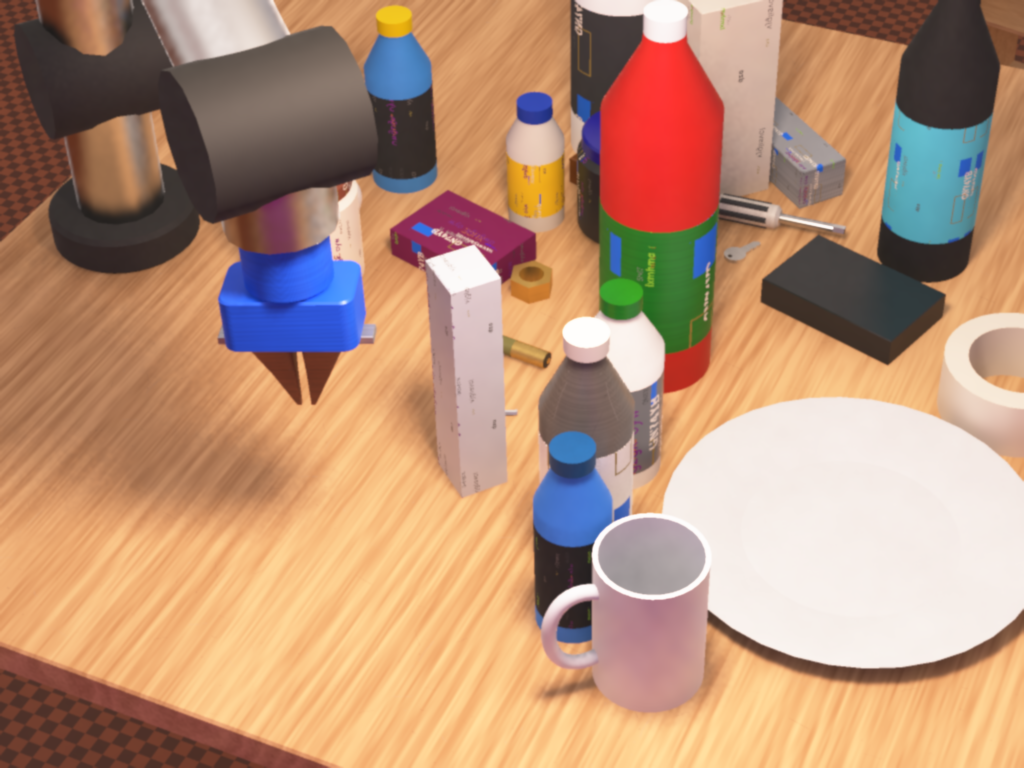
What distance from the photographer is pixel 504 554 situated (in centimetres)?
138.5

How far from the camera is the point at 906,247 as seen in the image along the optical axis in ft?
5.222

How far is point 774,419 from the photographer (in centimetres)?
146.4

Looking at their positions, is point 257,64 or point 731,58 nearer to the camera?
point 257,64

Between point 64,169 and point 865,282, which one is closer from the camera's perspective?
point 865,282

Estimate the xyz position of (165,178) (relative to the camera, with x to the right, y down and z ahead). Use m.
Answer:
(-0.298, -0.177, 1.684)

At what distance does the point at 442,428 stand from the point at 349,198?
0.244 meters

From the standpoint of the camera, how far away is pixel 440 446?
1438 millimetres

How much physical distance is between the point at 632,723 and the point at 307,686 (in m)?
0.217

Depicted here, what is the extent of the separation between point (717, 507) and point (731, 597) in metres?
0.091

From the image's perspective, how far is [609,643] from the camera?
1.248m

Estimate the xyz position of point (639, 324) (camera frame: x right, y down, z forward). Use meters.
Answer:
(0.088, -0.041, 1.355)

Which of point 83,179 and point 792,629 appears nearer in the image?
point 792,629

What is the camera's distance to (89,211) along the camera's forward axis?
1635 mm

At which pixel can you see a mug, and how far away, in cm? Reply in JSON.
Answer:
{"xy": [638, 629], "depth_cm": 122.3}

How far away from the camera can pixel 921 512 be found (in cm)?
140.1

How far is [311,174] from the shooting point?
116.1 cm

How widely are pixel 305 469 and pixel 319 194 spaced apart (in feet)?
1.071
